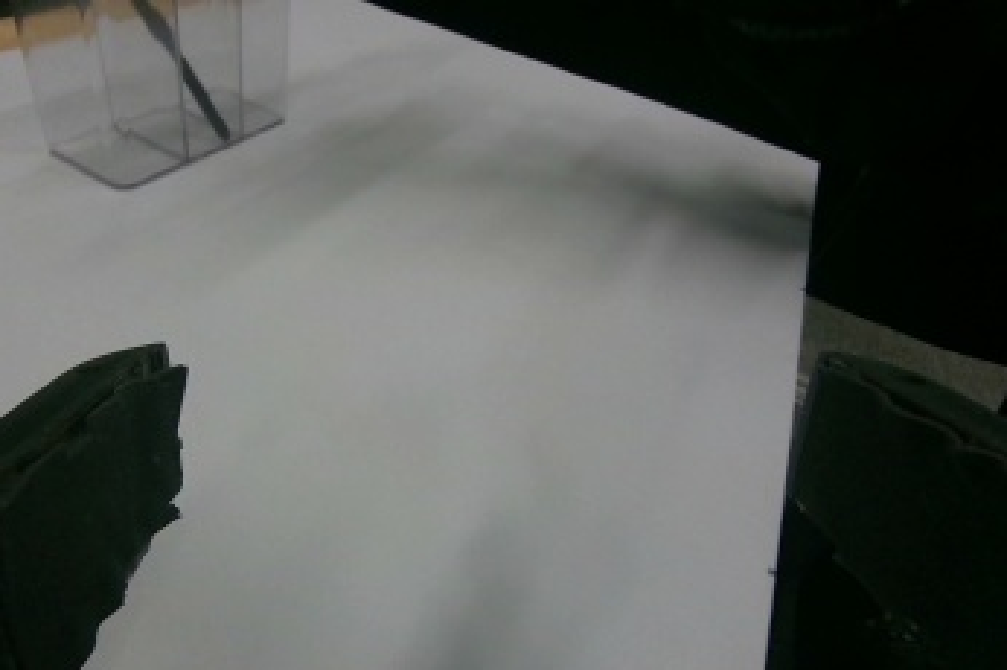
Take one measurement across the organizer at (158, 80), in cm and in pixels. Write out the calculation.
Actual size: about 13.3 cm
Edge pixels: (33, 94), (286, 94)
Apparent size = 286 - 33 = 253 px
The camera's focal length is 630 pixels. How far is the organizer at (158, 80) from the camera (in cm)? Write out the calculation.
Distance from the camera = focal length * actual size / apparent size = 630 * 13.3 / 253 = 33.1 cm
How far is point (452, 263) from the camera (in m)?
0.32
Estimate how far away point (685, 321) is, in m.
0.31
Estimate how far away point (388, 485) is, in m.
0.22
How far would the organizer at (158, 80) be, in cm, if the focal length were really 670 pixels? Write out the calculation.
Distance from the camera = focal length * actual size / apparent size = 670 * 13.3 / 253 = 35.2 cm
